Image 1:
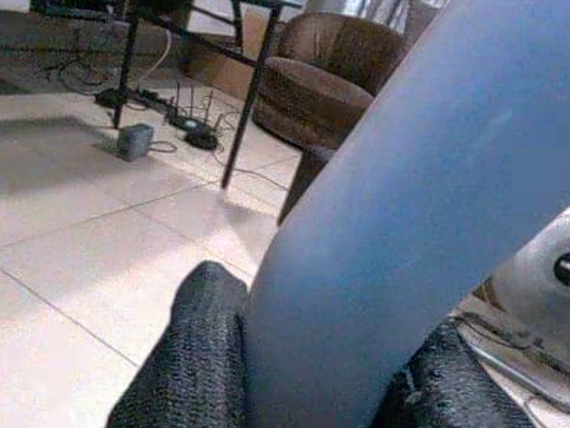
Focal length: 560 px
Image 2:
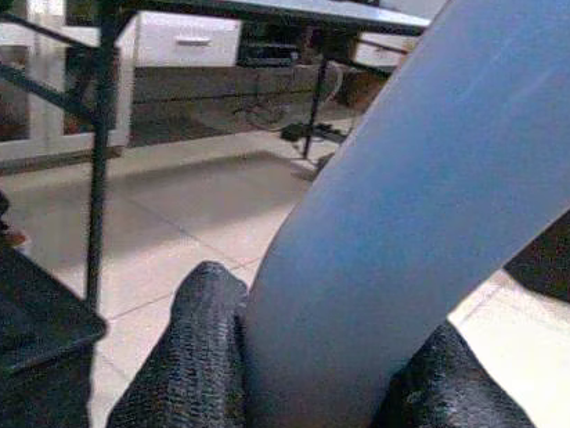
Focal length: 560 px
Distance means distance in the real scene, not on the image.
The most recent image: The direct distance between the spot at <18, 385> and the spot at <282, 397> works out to 68.7 centimeters.
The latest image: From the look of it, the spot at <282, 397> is 6.9 centimeters from the camera.
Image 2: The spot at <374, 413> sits 7.2 centimeters from the camera.
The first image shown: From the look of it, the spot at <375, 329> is 6.4 centimeters from the camera.
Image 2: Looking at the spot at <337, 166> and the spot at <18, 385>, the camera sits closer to the spot at <337, 166>.
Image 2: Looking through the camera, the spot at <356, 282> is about 6.3 centimeters away.
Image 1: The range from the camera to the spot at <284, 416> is 7.0 centimeters.
